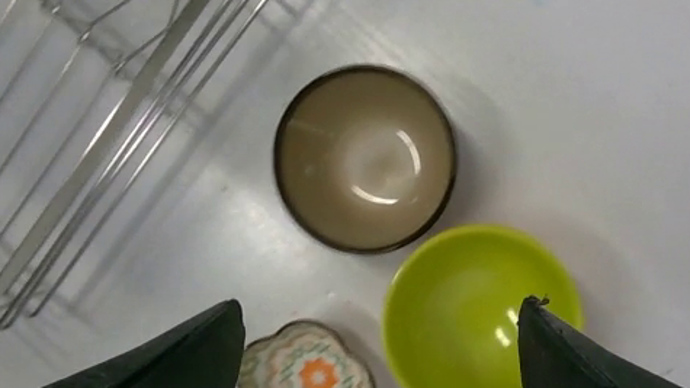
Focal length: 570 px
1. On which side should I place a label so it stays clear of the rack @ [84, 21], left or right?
Right.
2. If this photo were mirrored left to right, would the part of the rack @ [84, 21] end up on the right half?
Yes.
